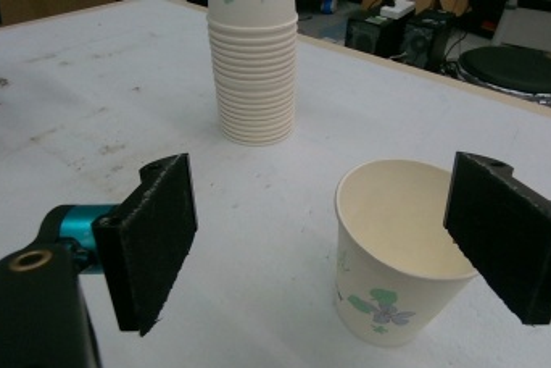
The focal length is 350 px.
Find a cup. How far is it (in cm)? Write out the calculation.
Position in the image: (400, 192)
Edge pixels: (406, 160), (406, 341)
Apparent size = 341 - 160 = 181 px
Actual size ~ 9.2 cm
Distance from the camera = focal length * actual size / apparent size = 350 * 9.2 / 181 = 17.8 cm
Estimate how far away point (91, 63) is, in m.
0.439
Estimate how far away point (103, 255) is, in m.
0.069
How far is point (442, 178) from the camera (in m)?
0.172
